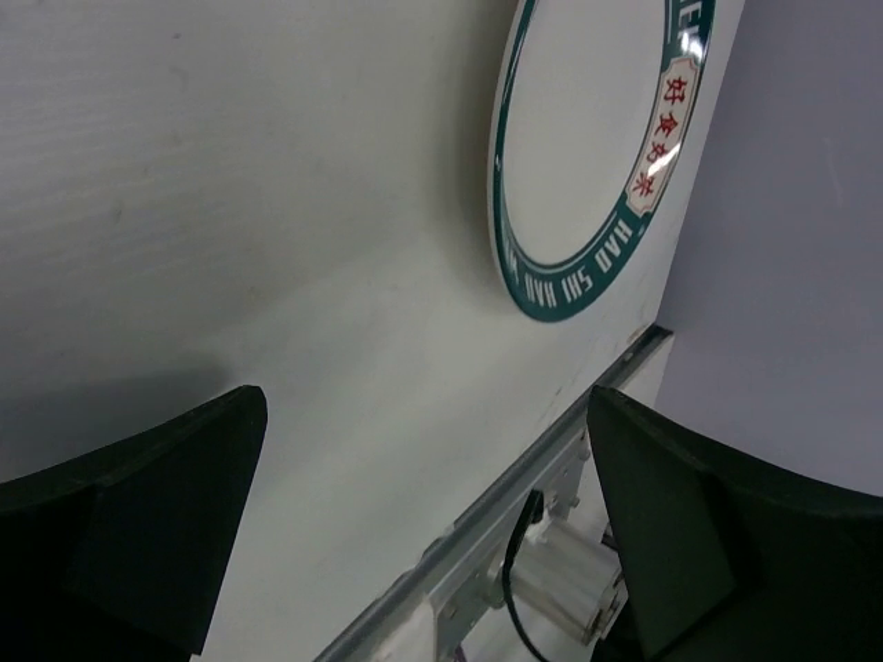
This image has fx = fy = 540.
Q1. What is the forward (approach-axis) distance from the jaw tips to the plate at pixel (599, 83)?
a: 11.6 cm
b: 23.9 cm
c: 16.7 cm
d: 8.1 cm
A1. c

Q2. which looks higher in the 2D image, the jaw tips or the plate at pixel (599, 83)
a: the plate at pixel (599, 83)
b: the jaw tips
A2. a

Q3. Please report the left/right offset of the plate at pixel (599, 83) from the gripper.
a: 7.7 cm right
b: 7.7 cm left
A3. a

